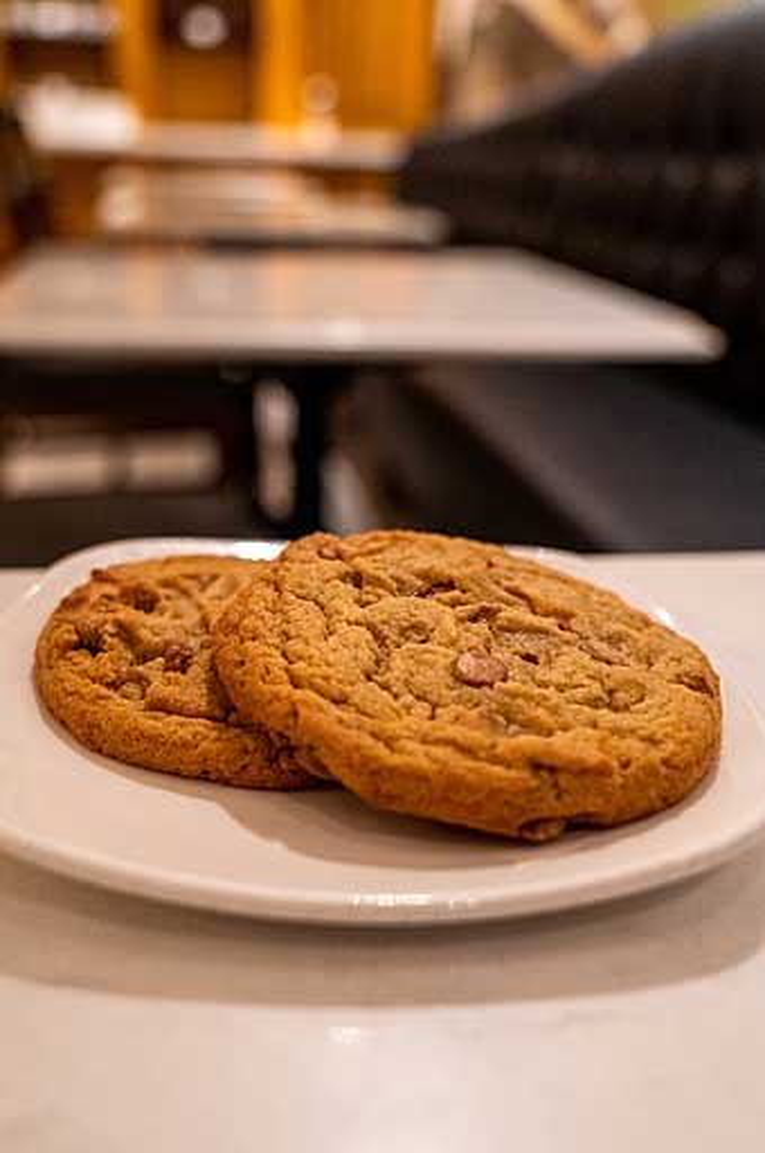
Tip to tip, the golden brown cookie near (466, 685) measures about 10 cm.
